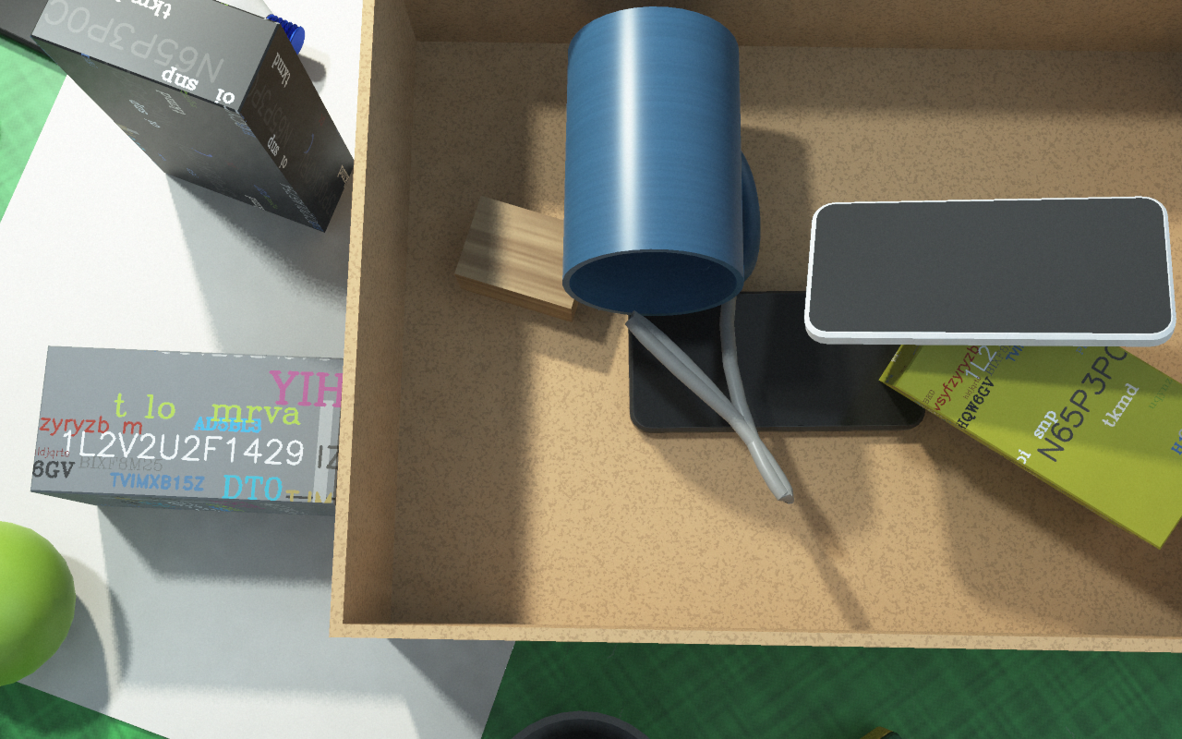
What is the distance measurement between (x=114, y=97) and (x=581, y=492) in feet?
0.889

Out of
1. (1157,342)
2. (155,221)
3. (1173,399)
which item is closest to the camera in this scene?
(1157,342)

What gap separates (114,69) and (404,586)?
0.862ft

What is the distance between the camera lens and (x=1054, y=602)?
612mm

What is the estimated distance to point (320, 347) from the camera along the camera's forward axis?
0.640m

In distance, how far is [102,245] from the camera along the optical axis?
650mm

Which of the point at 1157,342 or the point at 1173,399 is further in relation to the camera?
the point at 1173,399

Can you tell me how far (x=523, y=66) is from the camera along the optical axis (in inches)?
26.08

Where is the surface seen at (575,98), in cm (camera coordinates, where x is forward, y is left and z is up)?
(57.7, 0.7, 12.0)

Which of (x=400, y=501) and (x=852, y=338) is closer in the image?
(x=852, y=338)

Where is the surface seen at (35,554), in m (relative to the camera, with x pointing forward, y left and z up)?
(0.574, 0.244, -0.081)

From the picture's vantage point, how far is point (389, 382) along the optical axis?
1.960 feet

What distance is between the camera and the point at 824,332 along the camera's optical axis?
53.3cm

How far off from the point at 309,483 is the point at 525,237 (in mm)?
155

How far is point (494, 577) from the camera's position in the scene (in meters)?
0.616

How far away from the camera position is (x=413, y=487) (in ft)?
2.047

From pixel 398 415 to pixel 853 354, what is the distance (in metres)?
0.220

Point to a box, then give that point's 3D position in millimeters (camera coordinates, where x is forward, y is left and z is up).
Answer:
(206, 98), at (495, 146, 103)
